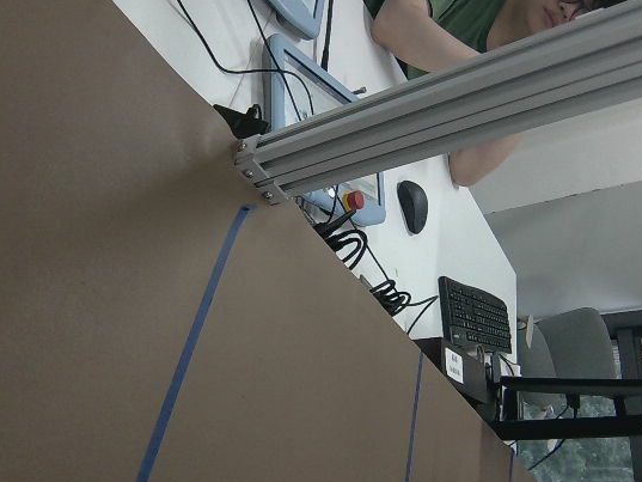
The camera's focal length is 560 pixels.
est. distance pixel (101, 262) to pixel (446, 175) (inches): 42.9
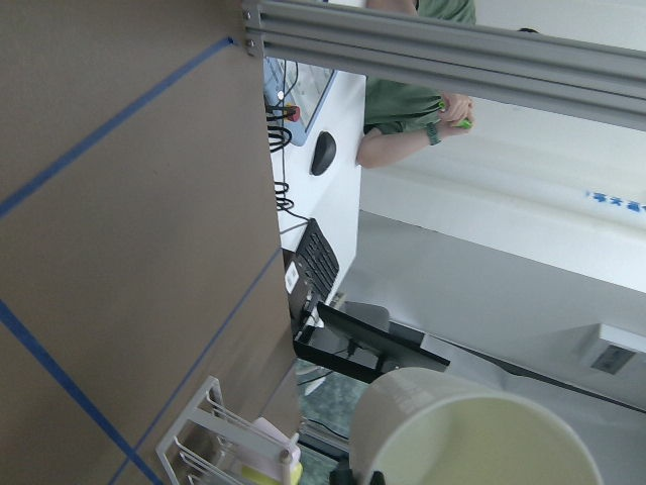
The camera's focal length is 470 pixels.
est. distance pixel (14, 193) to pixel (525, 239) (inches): 90.7
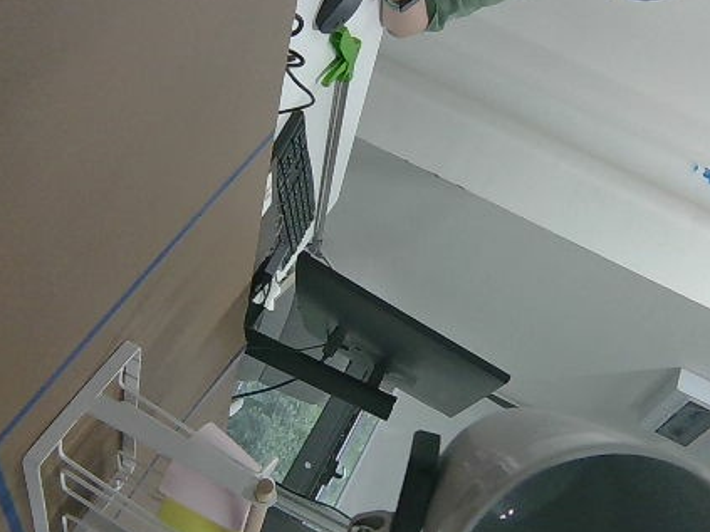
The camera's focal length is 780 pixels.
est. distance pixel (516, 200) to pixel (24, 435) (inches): 79.0
